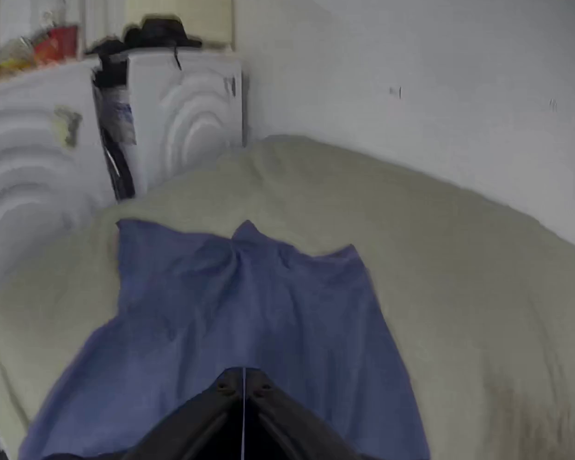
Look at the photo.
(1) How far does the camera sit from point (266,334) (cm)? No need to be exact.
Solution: around 26 cm
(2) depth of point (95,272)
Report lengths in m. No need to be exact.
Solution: around 0.30 m
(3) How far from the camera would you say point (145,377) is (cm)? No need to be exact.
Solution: around 19 cm
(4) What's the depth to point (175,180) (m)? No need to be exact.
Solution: around 0.57 m
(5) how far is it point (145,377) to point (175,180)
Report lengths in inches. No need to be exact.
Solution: around 19 in
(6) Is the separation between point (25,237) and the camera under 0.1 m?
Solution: nope
